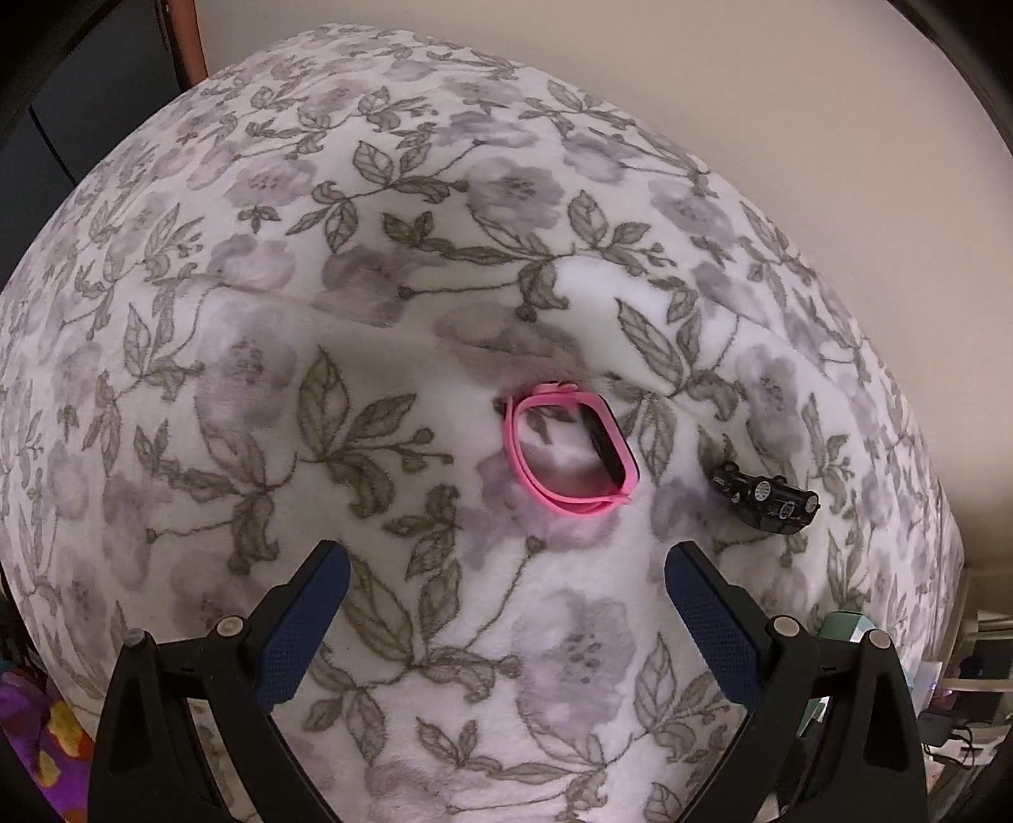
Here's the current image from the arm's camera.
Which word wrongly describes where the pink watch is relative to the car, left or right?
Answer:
right
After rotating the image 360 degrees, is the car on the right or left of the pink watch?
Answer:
right
